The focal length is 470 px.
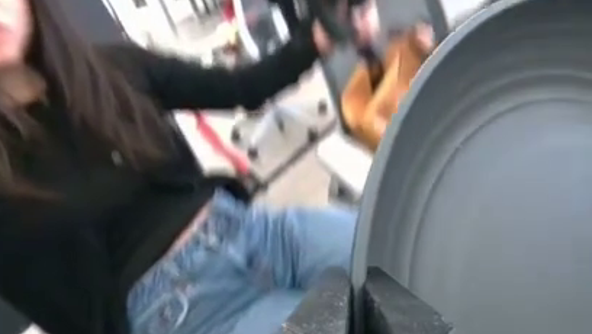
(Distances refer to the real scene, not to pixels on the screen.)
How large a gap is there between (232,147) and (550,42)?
2506mm

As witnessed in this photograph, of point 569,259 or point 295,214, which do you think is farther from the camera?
point 295,214

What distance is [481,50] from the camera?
146 mm

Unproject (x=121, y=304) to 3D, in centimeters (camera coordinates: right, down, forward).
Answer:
(-25.8, 20.3, 69.2)

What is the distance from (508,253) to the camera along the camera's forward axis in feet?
0.467

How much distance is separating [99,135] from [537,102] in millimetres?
608

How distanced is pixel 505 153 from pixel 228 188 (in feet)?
2.188

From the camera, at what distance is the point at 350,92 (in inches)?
42.02

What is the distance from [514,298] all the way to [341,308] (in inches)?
3.35

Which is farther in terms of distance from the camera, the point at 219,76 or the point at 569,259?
the point at 219,76

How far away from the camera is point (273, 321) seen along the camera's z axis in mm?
667

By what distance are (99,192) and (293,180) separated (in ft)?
4.976

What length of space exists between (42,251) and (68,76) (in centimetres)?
23.4

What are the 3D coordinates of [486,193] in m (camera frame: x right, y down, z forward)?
(0.061, 0.009, 0.147)

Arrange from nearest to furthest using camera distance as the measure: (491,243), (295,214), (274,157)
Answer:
(491,243) < (295,214) < (274,157)

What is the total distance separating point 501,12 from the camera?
0.473ft

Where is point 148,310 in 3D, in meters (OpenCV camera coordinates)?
(-0.212, 0.207, 0.673)

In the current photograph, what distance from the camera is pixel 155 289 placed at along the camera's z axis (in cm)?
67.9

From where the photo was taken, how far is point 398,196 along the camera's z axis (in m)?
0.138

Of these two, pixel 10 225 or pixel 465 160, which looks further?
pixel 10 225

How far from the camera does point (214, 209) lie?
735 millimetres

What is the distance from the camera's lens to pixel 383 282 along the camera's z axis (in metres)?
0.094

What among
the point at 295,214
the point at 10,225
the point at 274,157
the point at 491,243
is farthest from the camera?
the point at 274,157
